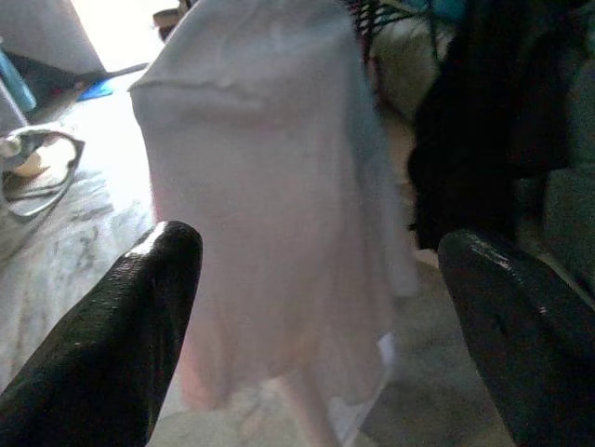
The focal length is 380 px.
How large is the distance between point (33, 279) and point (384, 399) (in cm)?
109.2

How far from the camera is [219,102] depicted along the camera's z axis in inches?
11.29

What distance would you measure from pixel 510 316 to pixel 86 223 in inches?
59.14

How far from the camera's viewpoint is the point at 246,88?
30.5cm

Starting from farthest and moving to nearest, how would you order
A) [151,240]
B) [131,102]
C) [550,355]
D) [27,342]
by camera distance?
[27,342]
[131,102]
[151,240]
[550,355]

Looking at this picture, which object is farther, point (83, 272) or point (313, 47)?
point (83, 272)

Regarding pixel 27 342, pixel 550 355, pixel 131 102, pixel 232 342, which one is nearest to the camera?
pixel 550 355

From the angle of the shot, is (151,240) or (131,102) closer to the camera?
(151,240)

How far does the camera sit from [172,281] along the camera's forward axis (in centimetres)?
7.9

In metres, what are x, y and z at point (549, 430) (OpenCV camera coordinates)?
(0.042, 0.035, 0.062)

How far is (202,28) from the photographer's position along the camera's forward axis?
0.28 metres

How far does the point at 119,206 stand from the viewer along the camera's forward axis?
1.39 m

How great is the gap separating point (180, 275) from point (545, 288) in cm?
7.1

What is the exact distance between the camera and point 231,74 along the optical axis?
29.7cm

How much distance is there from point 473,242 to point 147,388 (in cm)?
7.2

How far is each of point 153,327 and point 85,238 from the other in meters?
1.40

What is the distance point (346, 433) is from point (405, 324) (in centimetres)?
27.7

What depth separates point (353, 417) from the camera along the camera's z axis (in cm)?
70.4

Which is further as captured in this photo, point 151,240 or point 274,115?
point 274,115

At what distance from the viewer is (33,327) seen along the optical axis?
102.2cm

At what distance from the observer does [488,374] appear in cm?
7.9

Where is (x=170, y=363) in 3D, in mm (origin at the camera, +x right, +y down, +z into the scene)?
(-27, 30, 78)

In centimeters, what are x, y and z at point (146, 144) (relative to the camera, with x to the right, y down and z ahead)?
(-10.3, -5.2, 25.7)
